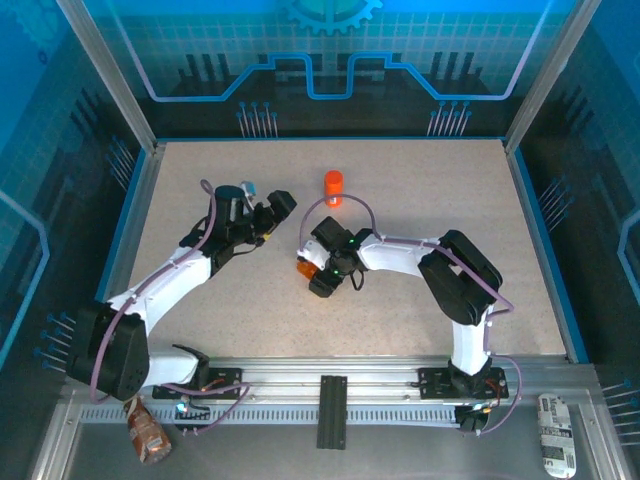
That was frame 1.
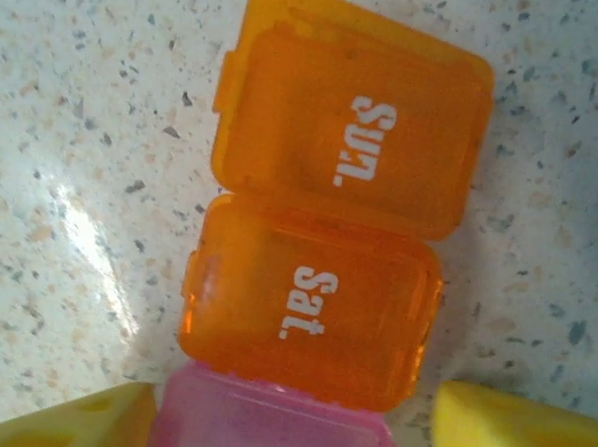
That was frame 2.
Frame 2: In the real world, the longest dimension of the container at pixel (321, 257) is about 0.039 meters.
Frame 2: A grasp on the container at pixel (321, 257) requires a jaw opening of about 0.026 meters.
